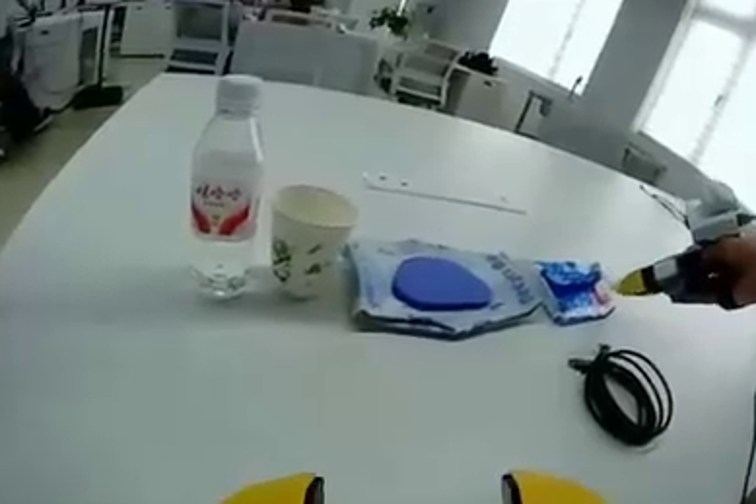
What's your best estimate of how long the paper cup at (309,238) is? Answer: 9.5 centimeters
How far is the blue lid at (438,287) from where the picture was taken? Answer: 40.6 centimeters
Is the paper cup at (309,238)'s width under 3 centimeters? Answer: no
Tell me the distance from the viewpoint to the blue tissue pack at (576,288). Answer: 49.0 centimeters
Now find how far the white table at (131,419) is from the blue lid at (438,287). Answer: 29.8 centimeters
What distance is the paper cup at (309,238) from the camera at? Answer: 30.7 centimeters
